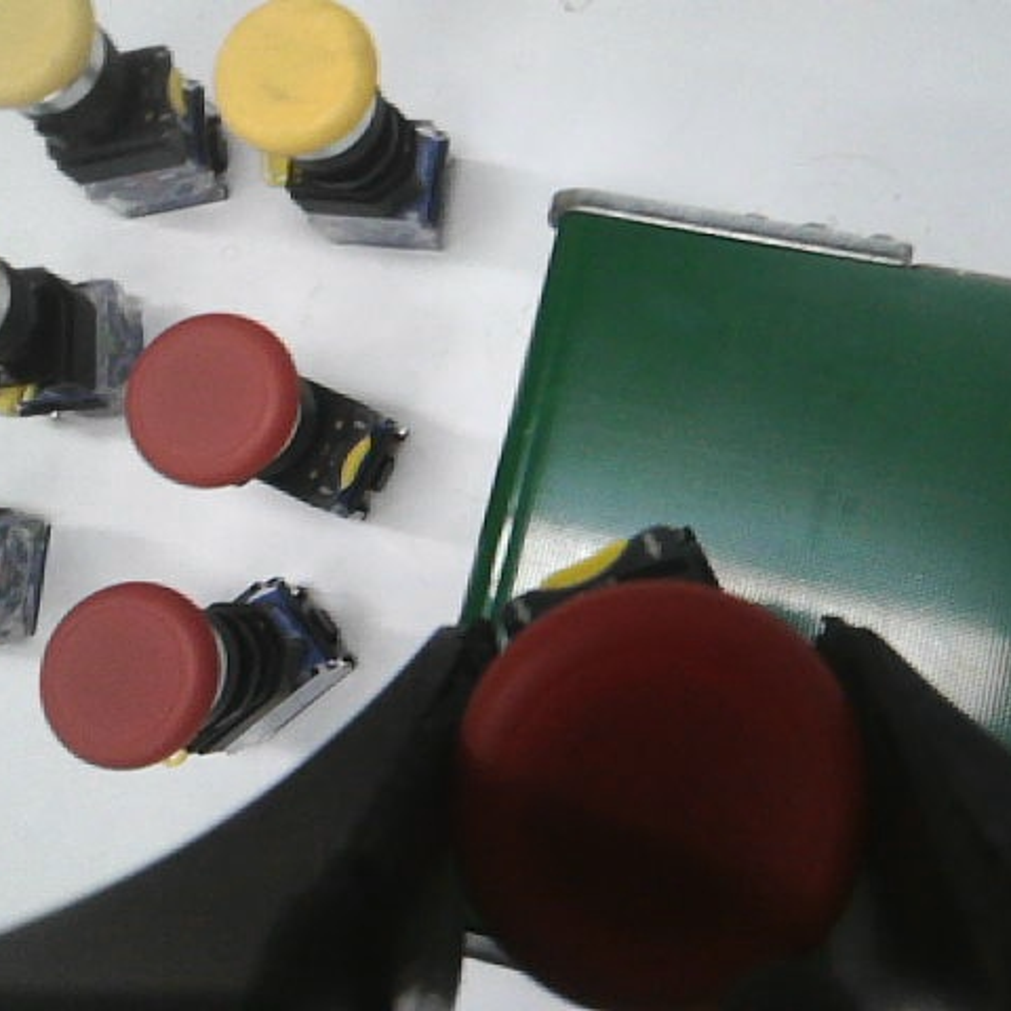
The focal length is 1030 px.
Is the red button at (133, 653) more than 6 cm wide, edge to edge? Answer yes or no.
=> No
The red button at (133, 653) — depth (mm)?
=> The red button at (133, 653) sits about 215 mm away.
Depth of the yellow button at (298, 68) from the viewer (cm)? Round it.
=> It's about 24 cm away.
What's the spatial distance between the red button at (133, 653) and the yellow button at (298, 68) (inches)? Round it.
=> Approximately 5 in.
